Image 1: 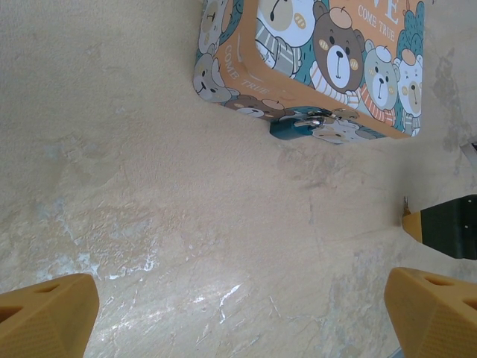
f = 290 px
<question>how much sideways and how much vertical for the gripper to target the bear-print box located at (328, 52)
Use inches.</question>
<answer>right by 2.0, then up by 2.5</answer>
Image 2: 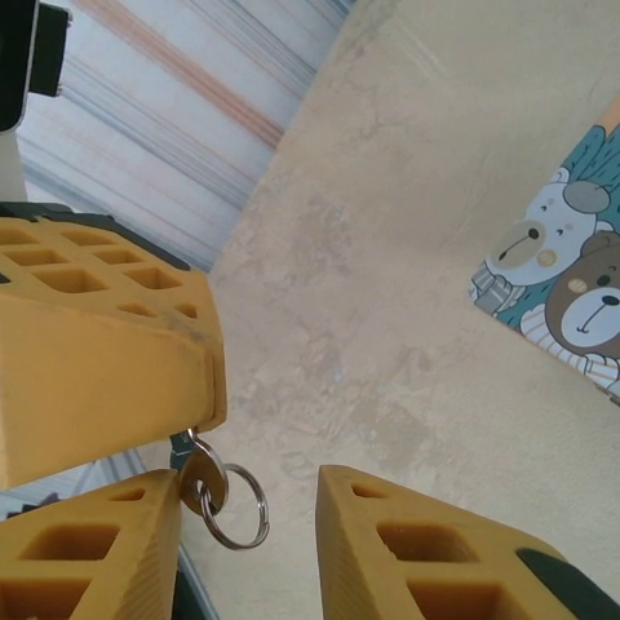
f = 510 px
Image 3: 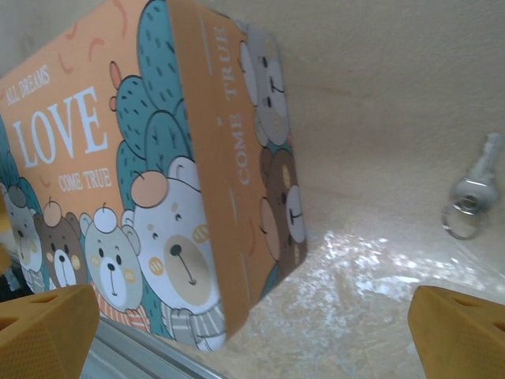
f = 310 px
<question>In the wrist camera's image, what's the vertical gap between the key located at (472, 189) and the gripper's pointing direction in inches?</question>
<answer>up by 0.8</answer>
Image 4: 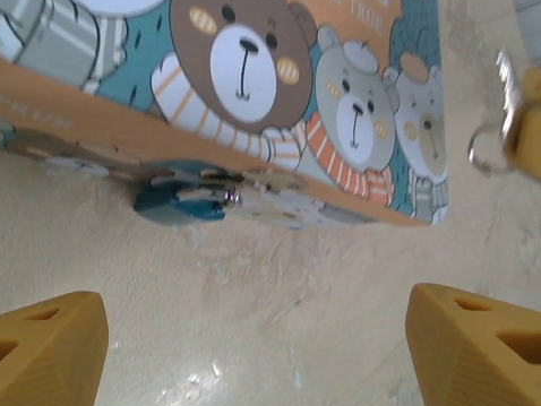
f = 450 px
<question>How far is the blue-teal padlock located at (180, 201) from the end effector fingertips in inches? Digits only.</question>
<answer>2.5</answer>
